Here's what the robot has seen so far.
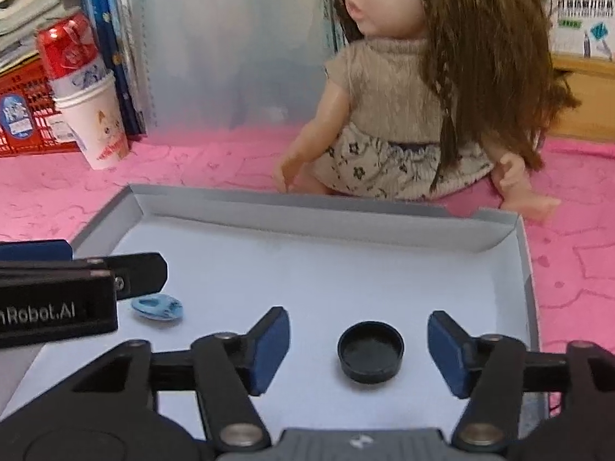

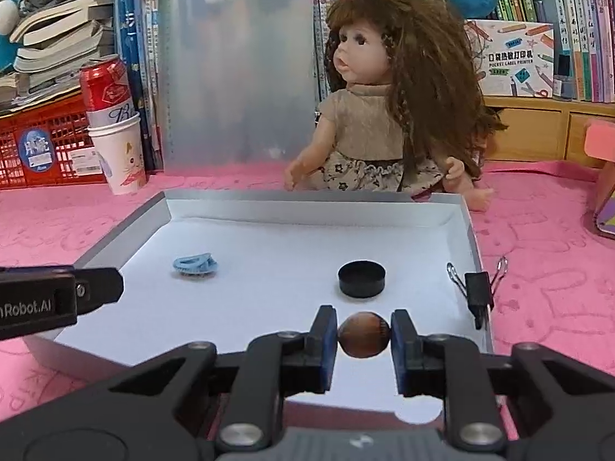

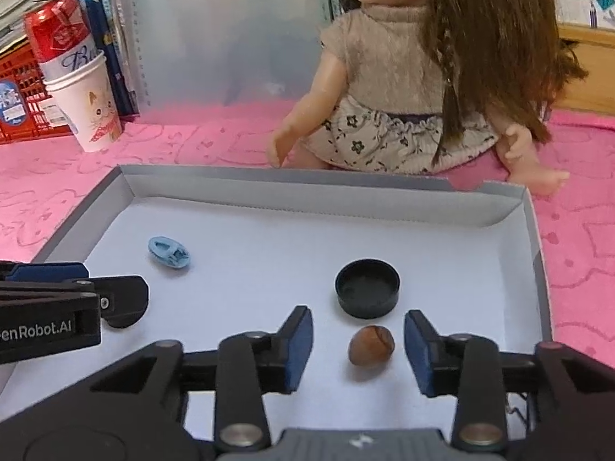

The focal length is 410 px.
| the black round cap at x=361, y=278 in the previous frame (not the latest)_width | 3.3 centimetres |
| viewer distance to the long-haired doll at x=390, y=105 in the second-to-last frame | 40.3 centimetres |
